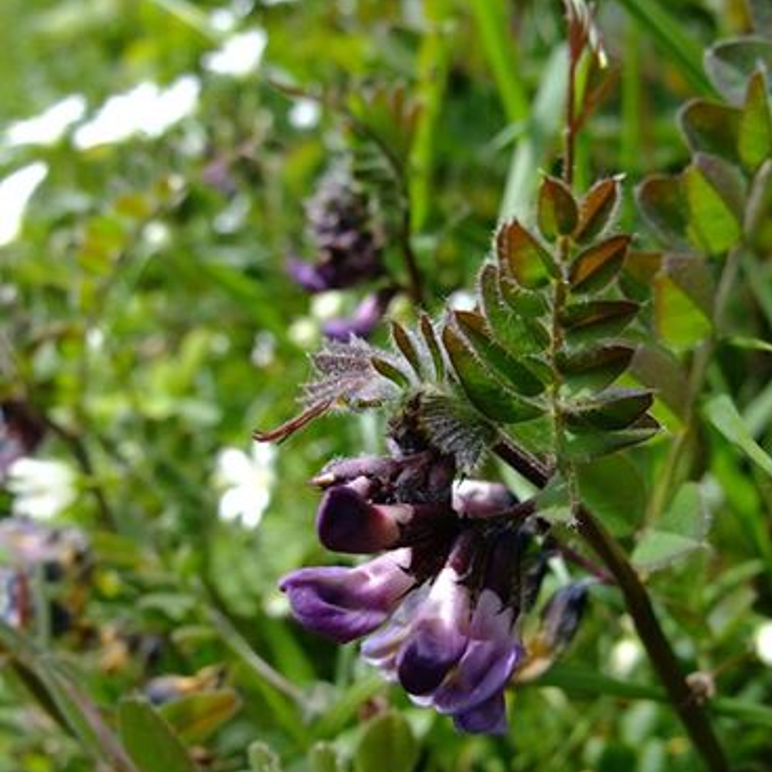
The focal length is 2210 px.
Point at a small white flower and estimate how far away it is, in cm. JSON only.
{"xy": [139, 112], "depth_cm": 37.3}
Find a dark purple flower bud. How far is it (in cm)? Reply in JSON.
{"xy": [382, 525], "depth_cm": 20.1}
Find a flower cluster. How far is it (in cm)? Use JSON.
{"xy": [420, 582], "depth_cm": 20.9}
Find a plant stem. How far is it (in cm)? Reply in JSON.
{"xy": [642, 624], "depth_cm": 22.8}
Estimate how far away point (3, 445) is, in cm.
32.8
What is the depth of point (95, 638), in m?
0.32
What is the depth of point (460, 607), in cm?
20.5
